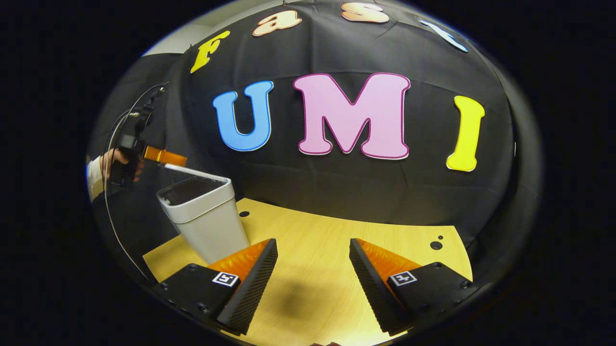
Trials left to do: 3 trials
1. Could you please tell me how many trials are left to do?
There are 3 trials left to do.
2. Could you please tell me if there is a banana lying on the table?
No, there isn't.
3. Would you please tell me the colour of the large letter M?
The large letter M is pink.
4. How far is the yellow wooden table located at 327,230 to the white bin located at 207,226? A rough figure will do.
Straight line: 41 centimeters.
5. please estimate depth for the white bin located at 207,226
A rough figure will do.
Somewhere near 31 centimeters.
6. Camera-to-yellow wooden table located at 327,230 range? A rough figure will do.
The depth is 55 centimeters.
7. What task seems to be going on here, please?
Operating a gripper near a bin
